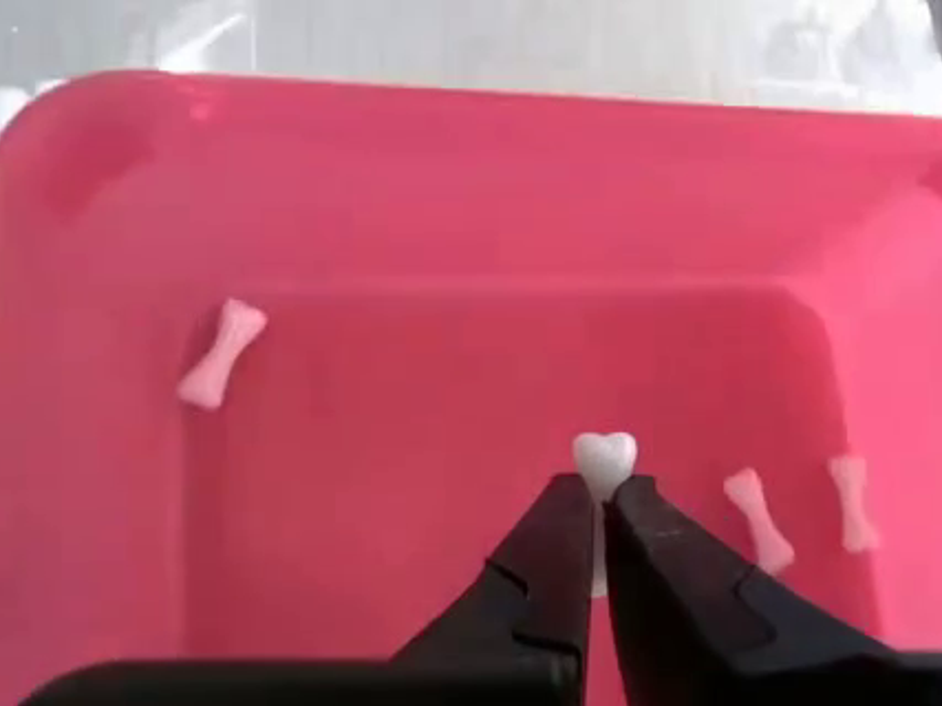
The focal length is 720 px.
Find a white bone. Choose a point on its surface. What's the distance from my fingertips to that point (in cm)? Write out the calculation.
Where the fingertips would meet: pixel (614, 515), depth ≈ 10.9 cm
White bone: pixel (201, 389), depth ≈ 15.9 cm
Forward = object depth − fingertip depth = 15.9 − 10.9 = 5.0 cm
Right of the fingertips ≈ -8.6 cm
Down from the fingertips ≈ -1.9 cm
Distance = √(forward² + right² + down²) = √(5.0² + (-8.6)² + (-1.9)²) = 10.1 cm
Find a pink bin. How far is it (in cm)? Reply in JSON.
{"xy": [775, 287], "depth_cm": 19.2}
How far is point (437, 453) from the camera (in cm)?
16.9
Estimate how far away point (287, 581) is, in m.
0.155
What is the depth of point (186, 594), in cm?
15.0
